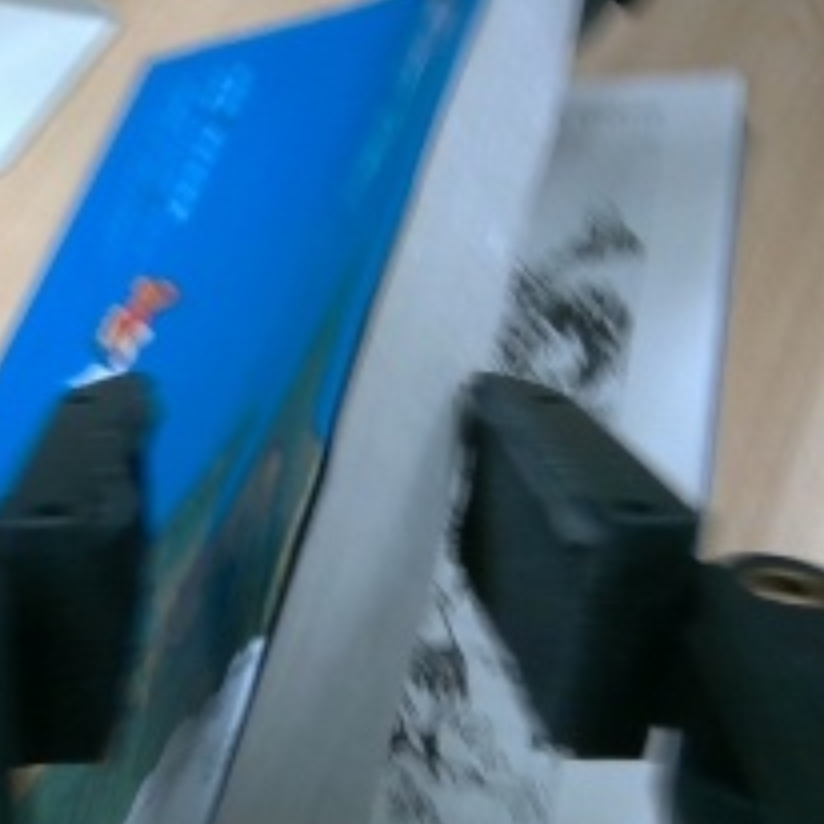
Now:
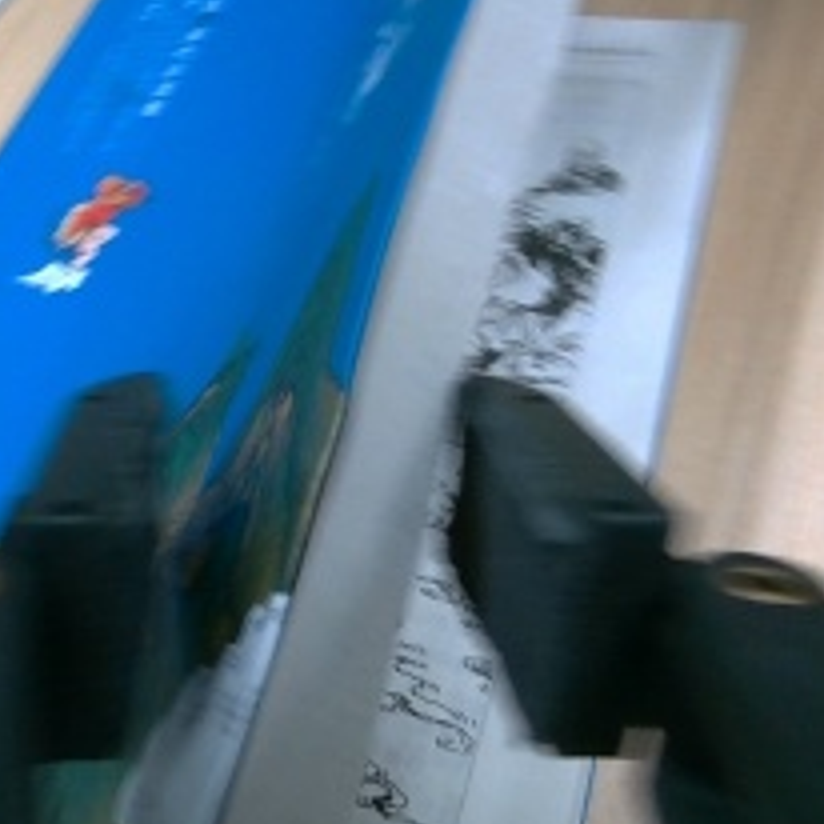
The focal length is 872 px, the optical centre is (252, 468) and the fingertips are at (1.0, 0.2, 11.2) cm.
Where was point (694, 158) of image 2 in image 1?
[714, 219]
